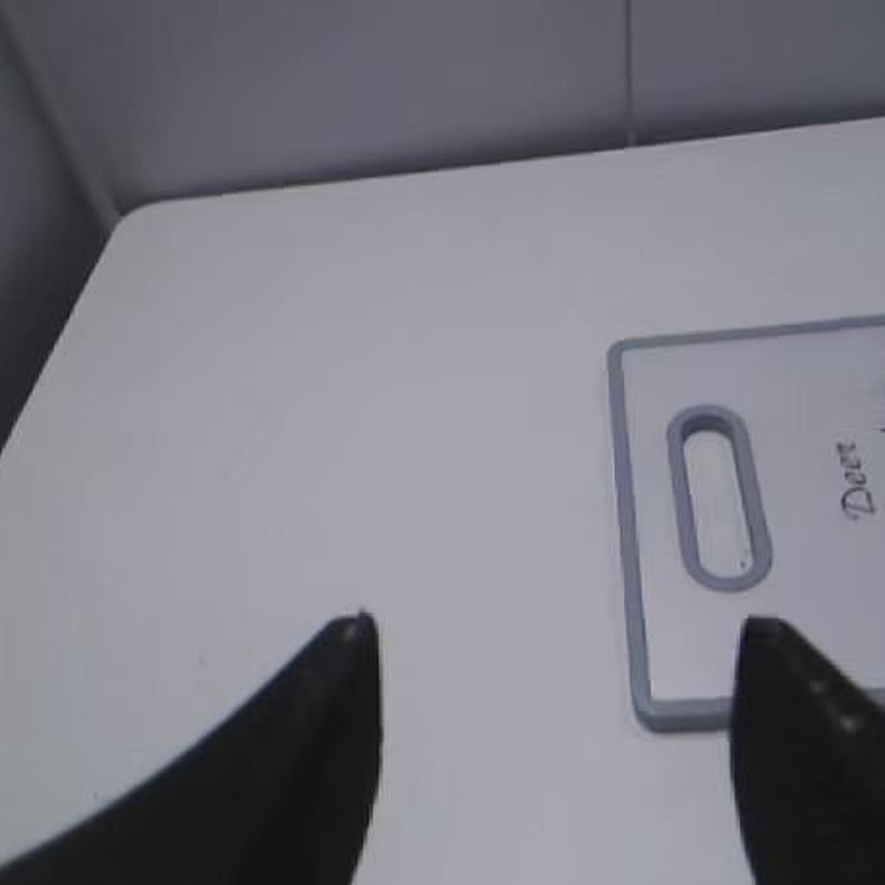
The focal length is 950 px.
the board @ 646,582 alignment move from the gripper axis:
1.8 inches to the right and 5.4 inches down
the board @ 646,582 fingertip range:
12.1 inches
